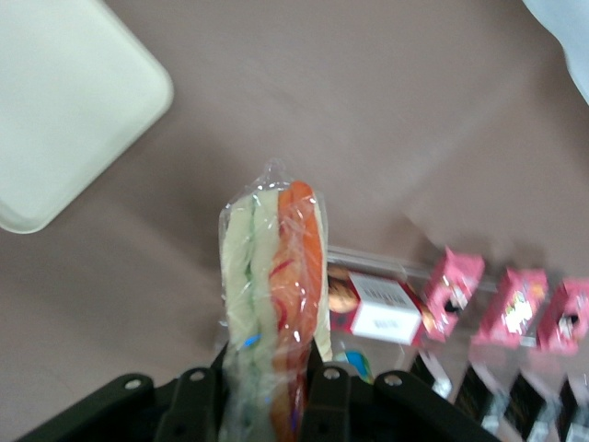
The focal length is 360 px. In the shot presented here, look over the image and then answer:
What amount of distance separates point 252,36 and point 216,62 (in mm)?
51

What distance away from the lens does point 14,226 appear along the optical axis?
1.391 feet

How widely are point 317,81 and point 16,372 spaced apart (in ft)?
1.822

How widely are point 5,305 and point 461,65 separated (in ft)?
2.155

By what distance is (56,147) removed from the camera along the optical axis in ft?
1.338

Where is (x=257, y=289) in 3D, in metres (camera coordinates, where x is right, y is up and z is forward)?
(-0.016, -0.026, 0.138)

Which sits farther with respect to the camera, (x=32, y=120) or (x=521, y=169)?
(x=521, y=169)

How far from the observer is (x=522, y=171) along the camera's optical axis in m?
0.495

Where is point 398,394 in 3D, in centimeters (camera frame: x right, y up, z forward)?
(2.7, -4.7, 9.6)

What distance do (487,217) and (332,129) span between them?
0.261 meters

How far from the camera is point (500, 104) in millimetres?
465

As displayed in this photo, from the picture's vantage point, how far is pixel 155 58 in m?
0.398

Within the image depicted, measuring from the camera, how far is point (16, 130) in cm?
39.8

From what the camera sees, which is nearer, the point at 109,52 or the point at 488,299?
the point at 109,52

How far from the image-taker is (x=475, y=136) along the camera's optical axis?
0.472 metres

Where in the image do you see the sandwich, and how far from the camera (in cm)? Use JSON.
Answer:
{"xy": [274, 295], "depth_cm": 13.5}

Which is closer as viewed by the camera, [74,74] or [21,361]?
[74,74]

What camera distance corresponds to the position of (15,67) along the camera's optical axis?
15.06 inches
